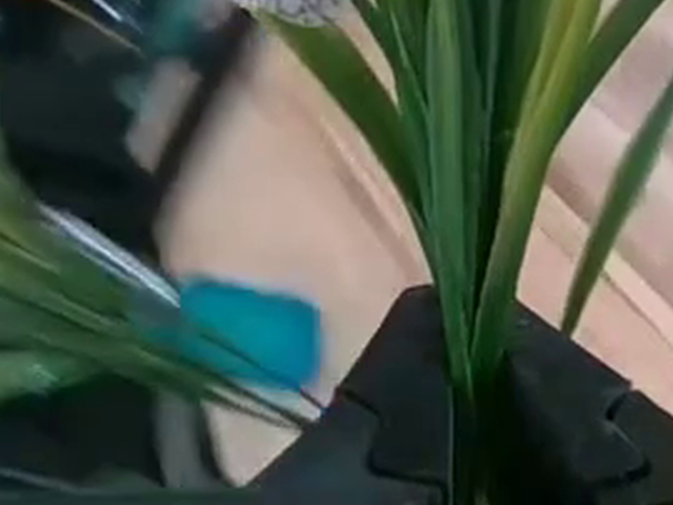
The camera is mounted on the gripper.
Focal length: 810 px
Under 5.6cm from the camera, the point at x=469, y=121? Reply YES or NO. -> NO
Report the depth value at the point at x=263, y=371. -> Looks like 53.9cm.
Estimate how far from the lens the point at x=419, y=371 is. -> The point at x=419, y=371 sits about 8.1cm away.
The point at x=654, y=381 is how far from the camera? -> Estimated at 31.7cm.
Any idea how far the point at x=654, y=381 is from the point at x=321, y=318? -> Straight line: 25.5cm.
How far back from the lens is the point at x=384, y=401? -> Close to 7.4cm.
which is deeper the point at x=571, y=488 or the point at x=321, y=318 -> The point at x=321, y=318 is further.
